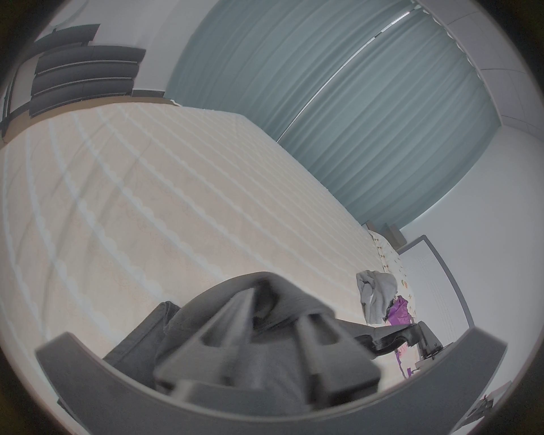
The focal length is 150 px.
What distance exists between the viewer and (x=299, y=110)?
3.641 feet

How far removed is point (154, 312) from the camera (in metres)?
0.125

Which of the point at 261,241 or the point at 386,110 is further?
the point at 386,110

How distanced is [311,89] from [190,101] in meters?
1.323

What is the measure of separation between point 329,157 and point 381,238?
2.864ft

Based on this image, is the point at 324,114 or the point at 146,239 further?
the point at 324,114

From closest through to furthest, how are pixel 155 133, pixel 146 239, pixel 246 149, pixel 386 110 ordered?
pixel 146 239, pixel 155 133, pixel 246 149, pixel 386 110

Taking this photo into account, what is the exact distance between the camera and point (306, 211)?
56.9cm

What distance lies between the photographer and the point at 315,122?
3.721 ft

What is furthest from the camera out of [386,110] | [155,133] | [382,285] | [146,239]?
[386,110]

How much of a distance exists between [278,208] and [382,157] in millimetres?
1325

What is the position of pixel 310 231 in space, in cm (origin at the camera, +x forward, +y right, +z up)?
(48.5, 13.0, -4.7)

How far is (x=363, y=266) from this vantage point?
625 mm

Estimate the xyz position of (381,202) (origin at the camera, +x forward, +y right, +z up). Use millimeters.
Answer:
(1342, 1173, 158)

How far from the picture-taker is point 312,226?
20.58 inches

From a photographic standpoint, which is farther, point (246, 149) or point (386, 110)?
point (386, 110)

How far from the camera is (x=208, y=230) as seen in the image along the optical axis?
0.250 m

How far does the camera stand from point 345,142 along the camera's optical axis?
1.150 metres

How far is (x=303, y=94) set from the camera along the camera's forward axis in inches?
40.35

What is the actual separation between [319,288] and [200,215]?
0.323 m

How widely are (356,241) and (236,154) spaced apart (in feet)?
2.577

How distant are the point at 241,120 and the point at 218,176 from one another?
0.755 meters

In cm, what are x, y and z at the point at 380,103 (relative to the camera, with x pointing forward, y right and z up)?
(87.2, 94.0, 98.8)
